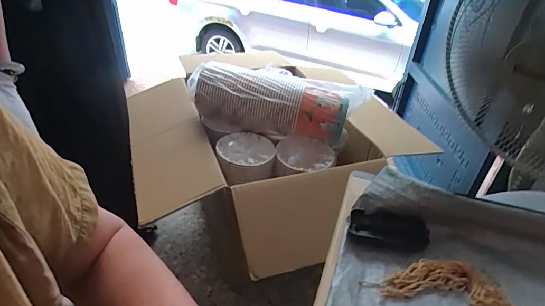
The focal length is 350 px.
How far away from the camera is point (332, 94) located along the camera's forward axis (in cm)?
103.9

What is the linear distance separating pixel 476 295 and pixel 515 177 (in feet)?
1.880

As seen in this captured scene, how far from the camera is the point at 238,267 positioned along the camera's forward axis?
4.047 ft

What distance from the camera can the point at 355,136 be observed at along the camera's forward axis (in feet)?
3.621

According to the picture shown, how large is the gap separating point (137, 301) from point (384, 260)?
0.339 metres

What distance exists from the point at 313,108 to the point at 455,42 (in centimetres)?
40.3

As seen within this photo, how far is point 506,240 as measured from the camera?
51.9 cm

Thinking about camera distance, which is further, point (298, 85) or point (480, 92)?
point (480, 92)

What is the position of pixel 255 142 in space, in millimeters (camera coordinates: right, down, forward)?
(-50, -32, 1035)

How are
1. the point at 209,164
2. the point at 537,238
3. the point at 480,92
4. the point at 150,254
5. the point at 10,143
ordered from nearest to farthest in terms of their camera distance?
the point at 10,143 → the point at 150,254 → the point at 537,238 → the point at 209,164 → the point at 480,92

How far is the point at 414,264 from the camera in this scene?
48.2cm

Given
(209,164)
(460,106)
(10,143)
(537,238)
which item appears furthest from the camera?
(460,106)

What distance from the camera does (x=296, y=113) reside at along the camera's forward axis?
99.4 cm

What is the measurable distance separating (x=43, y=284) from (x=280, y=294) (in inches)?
40.73

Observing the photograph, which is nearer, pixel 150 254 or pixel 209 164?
pixel 150 254

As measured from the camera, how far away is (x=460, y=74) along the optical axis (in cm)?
114.5

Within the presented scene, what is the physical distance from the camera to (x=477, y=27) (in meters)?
0.918

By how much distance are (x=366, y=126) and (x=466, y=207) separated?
728 mm

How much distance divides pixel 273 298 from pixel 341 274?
0.803 metres

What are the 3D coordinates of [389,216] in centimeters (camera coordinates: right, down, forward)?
(17.7, 9.5, 53.6)

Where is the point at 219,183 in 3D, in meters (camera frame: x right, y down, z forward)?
(-0.134, 0.078, 0.907)

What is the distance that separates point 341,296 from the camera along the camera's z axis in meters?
0.435

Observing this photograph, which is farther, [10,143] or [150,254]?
[150,254]
